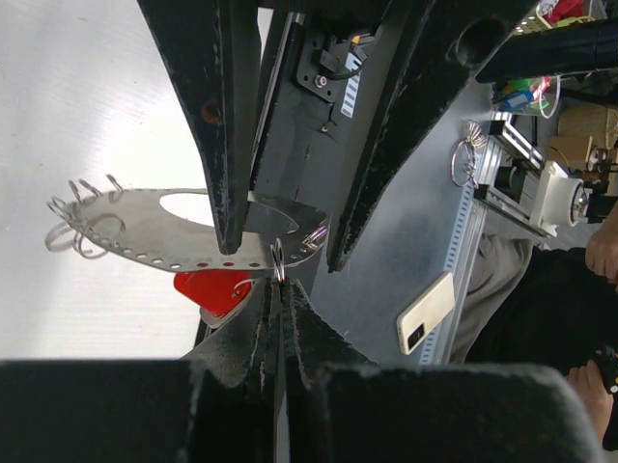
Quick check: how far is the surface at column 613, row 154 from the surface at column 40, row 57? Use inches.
164.0 in

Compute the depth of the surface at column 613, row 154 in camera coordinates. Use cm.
347.9 cm

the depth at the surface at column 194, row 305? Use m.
0.419 m

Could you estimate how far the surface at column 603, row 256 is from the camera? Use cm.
87.2 cm

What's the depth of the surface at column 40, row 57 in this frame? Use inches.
11.6 in

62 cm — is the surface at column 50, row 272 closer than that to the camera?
Yes

